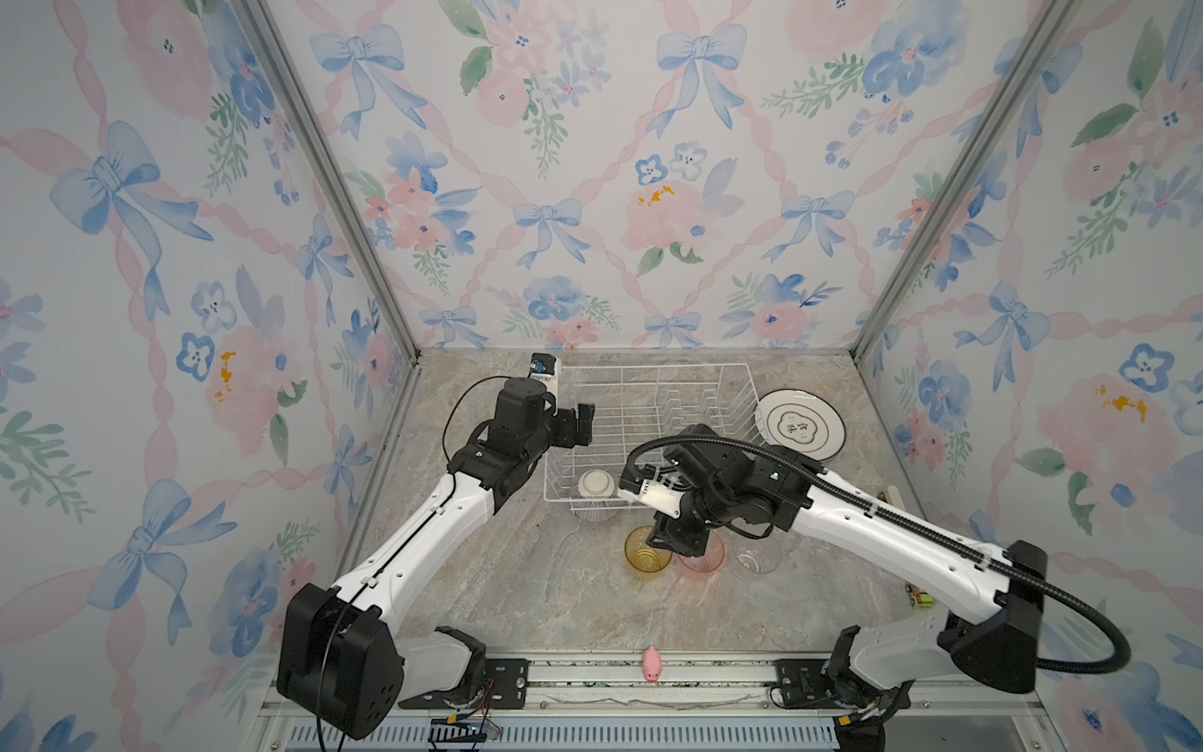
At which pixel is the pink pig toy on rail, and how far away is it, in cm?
(652, 662), 76.7 cm
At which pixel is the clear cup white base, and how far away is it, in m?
(591, 517), 0.897 m
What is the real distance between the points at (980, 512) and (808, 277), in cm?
59.0
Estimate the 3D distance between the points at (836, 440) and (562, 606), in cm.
66.8
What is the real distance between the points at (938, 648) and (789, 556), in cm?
40.9
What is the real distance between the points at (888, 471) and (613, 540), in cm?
61.6
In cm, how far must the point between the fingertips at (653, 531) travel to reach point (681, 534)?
10.7
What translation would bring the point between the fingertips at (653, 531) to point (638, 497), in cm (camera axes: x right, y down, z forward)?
-2.9, -7.0, -8.6
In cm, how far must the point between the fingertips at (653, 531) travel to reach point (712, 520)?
15.1
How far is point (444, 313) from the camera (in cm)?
117.6
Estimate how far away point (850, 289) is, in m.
1.120
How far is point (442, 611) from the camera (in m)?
0.829
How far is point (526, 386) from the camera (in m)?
0.624
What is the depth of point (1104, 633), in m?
0.387
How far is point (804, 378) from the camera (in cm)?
118.3
